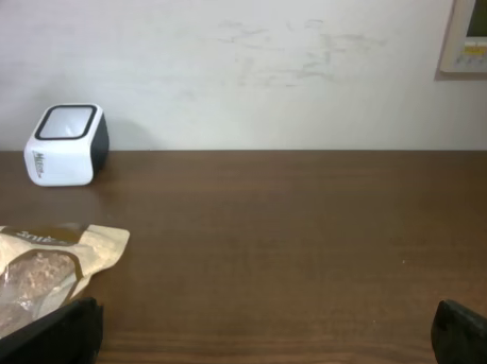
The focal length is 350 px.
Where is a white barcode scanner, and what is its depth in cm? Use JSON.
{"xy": [67, 148], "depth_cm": 48.1}
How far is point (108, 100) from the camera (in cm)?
58.8
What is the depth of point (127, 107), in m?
0.60
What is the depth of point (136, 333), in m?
0.29
